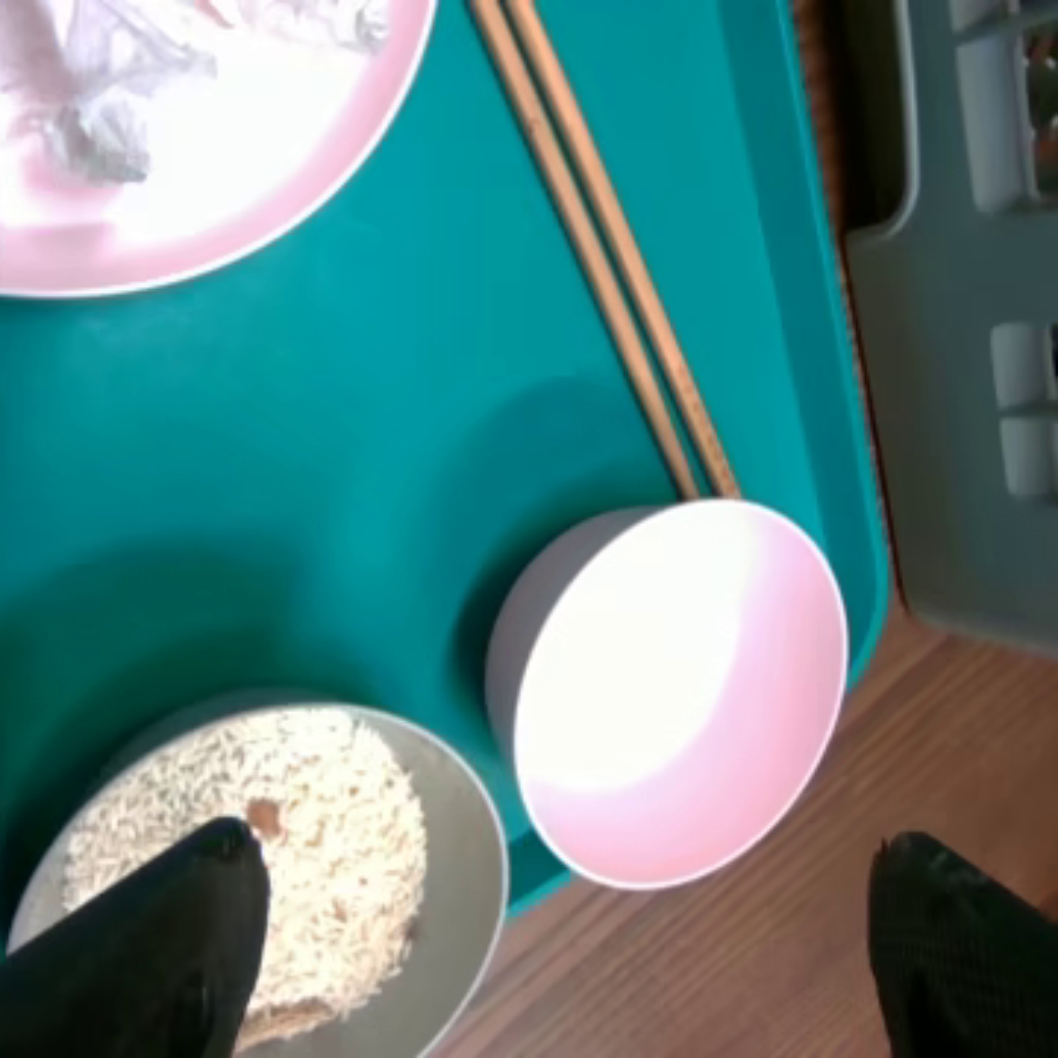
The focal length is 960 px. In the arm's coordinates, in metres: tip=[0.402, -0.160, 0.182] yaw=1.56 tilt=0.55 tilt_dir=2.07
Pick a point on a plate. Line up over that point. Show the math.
Plate: at (89, 239)
Going straight down, the gripper lands at: (238, 533)
Error right in the image ≈ -0.031 m
Error up in the image ≈ 0.075 m
Image right, in the arm's axes = (cos(yaw), sin(yaw)) = (cos(1.56), sin(1.56)) = (0.011, 1.000)
Image up, in the arm's axes = (-sin(yaw), cos(yaw)) = (-1.000, 0.011)
Move = error right × image right + error up × image up = -0.031 × (0.011, 1.000) + 0.075 × (-1.000, 0.011) = (-0.075, -0.030) m
Target = tip + move = (0.402, -0.160) + (-0.075, -0.030) = (0.327, -0.190) m
Length of the move = √((-0.075)² + (-0.030)²) = 0.081 m
Lined up before the move (within 0.02 m)? 0.081 ≥ 0.02, so no
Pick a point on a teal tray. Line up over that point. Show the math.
Teal tray: at (77, 512)
Going straight down, the gripper lands at: (238, 533)
Error right in the image ≈ -0.038 m
Error up in the image ≈ 0.009 m
Image right, in the arm's axes = (cos(yaw), sin(yaw)) = (cos(1.56), sin(1.56)) = (0.011, 1.000)
Image up, in the arm's axes = (-sin(yaw), cos(yaw)) = (-1.000, 0.011)
Move = error right × image right + error up × image up = -0.038 × (0.011, 1.000) + 0.009 × (-1.000, 0.011) = (-0.009, -0.038) m
Target = tip + move = (0.402, -0.160) + (-0.009, -0.038) = (0.393, -0.198) m
Length of the move = √((-0.009)² + (-0.038)²) = 0.039 m
Lined up before the move (within 0.02 m)? 0.039 ≥ 0.02, so no
